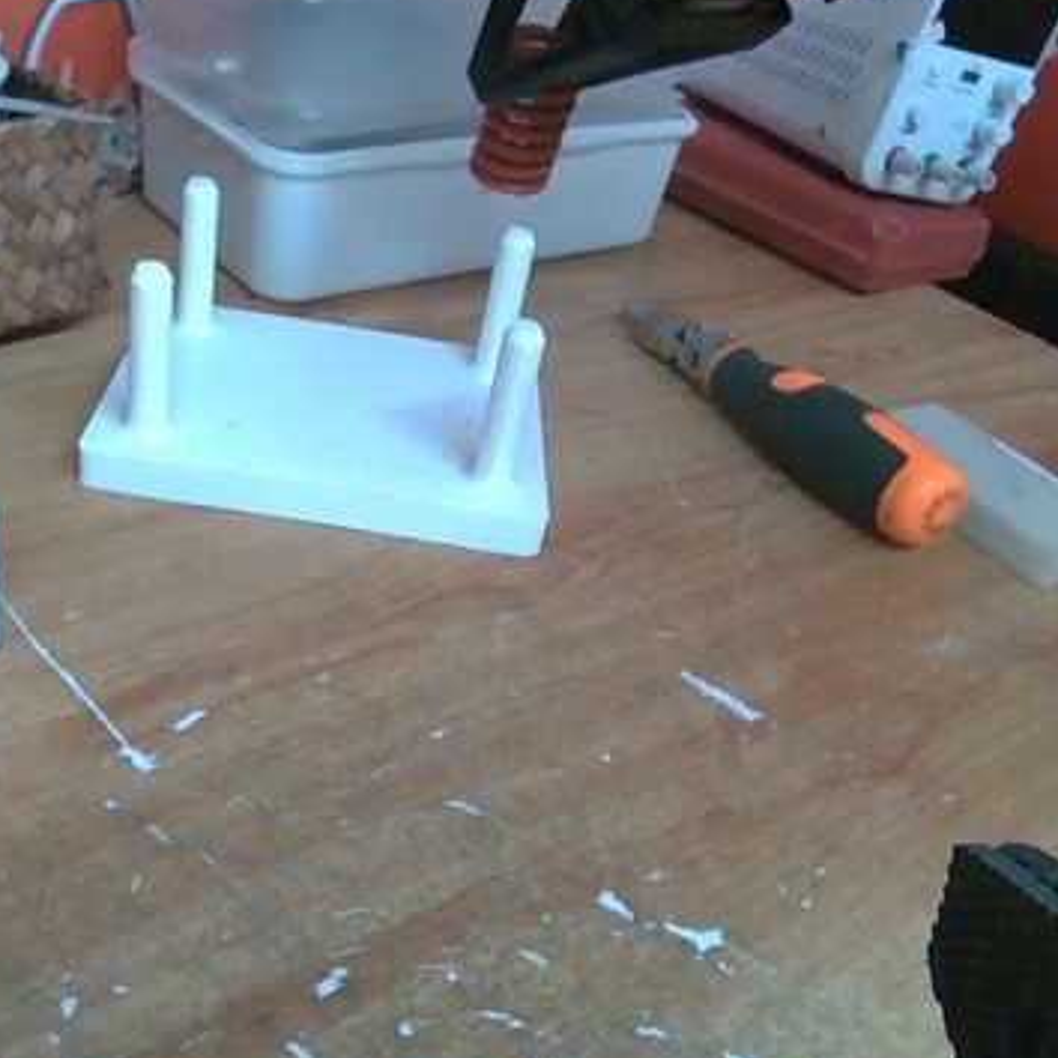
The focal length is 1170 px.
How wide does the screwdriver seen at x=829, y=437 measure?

About 35 millimeters, judging by the image.

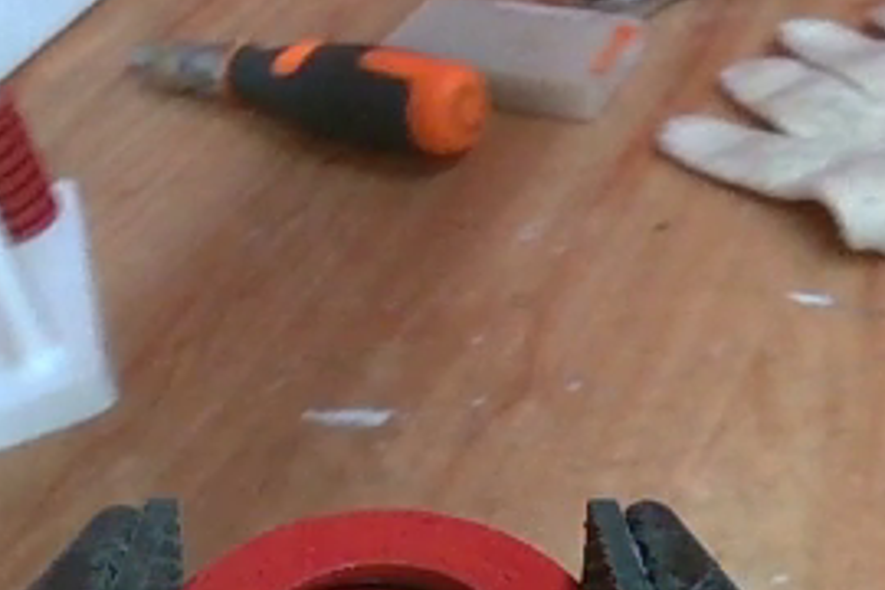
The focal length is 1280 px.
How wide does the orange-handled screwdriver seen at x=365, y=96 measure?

About 33 millimeters, judging by the image.

